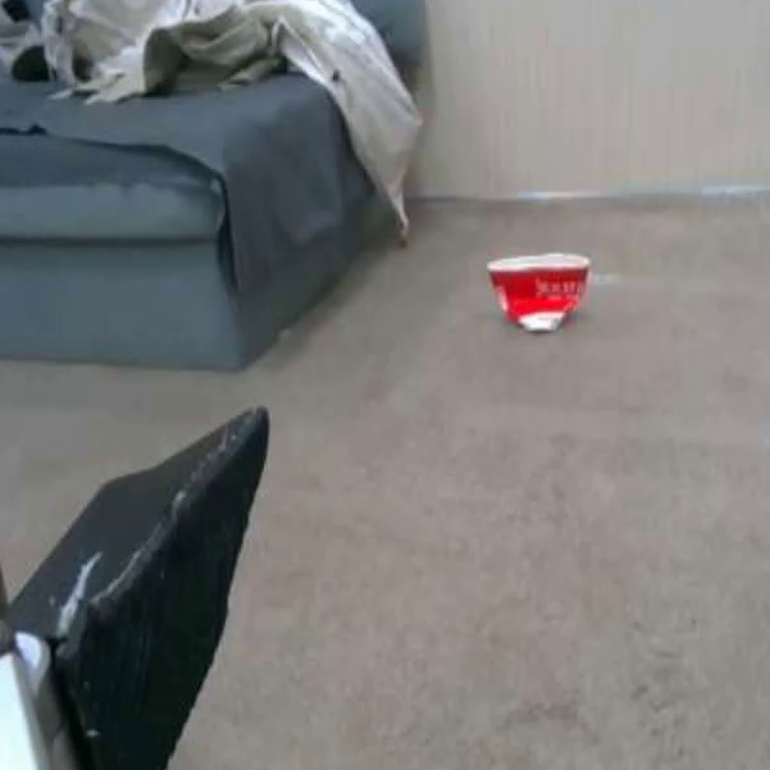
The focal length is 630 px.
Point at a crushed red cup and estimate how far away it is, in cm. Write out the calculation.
Location: (540, 288)
Opposite edges: (497, 293), (584, 293)
Span in pixels = 584 - 497 = 87 px
Actual span: about 13.5 cm
Depth = focal length * actual span / span in pixels = 630 * 13.5 / 87 = 97.8 cm
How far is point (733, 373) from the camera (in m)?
0.841
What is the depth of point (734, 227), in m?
1.237
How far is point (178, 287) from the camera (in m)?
0.940
